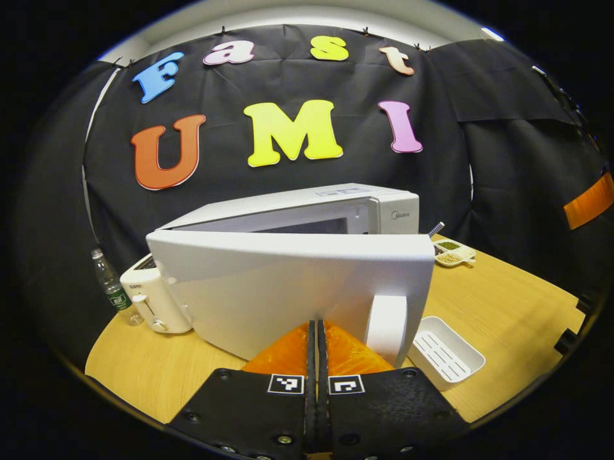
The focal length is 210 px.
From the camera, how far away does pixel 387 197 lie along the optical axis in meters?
0.260

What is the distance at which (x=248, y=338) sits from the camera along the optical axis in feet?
0.649

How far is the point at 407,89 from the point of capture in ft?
2.147

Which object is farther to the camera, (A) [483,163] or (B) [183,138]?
(A) [483,163]

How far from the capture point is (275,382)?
61mm

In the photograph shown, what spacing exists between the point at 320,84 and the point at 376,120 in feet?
0.958

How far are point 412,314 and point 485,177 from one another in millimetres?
976

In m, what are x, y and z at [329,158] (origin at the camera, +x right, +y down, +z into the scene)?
(0.078, -0.302, 0.710)

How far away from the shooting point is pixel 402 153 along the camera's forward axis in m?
0.731

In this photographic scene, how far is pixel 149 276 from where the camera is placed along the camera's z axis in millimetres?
277

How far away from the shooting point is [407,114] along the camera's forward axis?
688 millimetres

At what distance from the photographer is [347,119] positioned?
0.686 metres

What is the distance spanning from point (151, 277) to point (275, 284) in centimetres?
29.4

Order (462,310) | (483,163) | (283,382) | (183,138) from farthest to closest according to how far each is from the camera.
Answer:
(483,163), (183,138), (462,310), (283,382)

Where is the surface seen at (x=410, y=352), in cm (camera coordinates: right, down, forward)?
(14.3, 19.9, 21.3)

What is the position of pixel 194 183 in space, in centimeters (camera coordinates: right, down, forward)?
(-38.8, -18.1, 61.2)

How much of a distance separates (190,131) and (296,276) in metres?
0.739

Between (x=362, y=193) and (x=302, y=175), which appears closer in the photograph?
(x=362, y=193)

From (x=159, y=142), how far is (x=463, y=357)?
1.019m

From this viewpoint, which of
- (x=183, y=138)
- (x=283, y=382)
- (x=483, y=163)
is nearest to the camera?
(x=283, y=382)

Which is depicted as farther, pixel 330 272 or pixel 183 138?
pixel 183 138

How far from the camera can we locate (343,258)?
4.58 inches

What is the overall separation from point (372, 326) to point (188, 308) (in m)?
0.245
